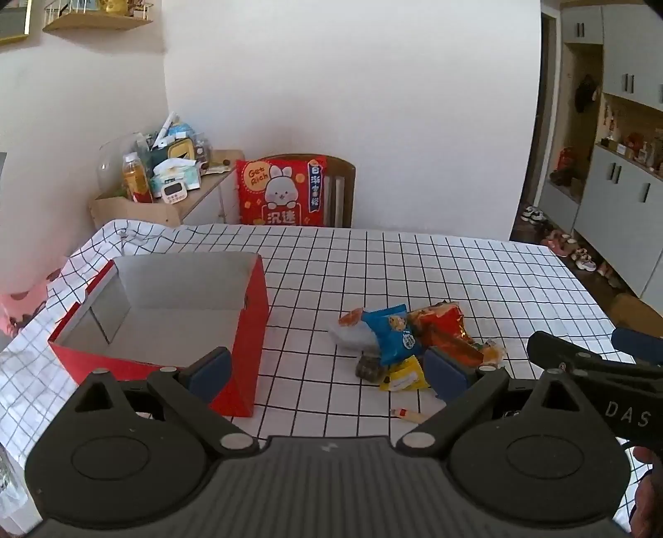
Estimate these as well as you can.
1. What's the camera's distance to pixel x=61, y=274?
51.6 centimetres.
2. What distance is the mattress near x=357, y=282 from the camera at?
Can't see any mattress.
3. How far away does the red cardboard box near x=248, y=331 sit from the point where this was shot?
36.1 centimetres.
4. Find any table and give the pixel.
x=456, y=265
